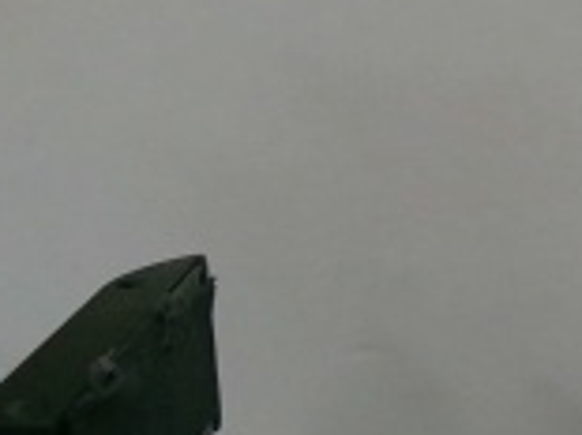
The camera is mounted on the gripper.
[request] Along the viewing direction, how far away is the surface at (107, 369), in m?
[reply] 0.072 m.
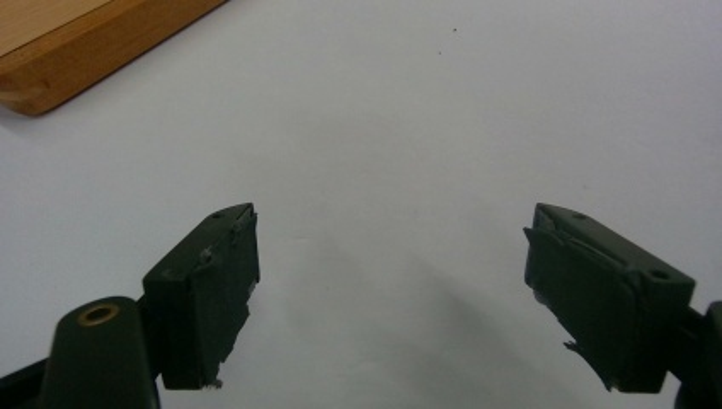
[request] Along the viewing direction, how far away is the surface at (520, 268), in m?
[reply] 0.137 m.
